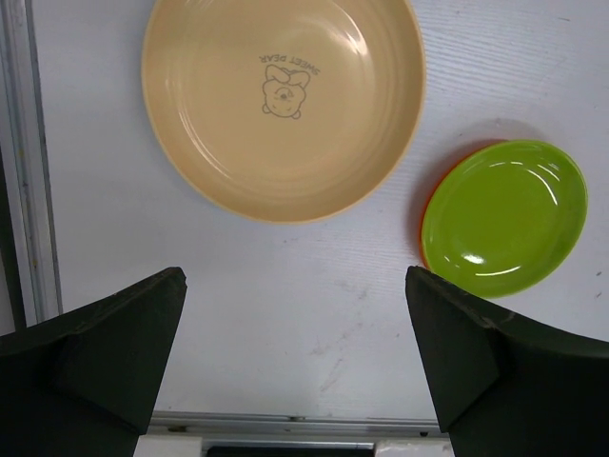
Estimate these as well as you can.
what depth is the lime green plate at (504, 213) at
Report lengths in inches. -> 13.3
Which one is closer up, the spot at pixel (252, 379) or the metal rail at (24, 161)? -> metal rail at (24, 161)
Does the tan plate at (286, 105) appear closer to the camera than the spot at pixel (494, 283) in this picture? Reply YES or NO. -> YES.
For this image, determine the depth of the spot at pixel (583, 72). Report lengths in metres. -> 0.307
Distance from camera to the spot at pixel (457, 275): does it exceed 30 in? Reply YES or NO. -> NO.
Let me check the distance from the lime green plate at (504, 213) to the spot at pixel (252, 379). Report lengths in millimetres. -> 298
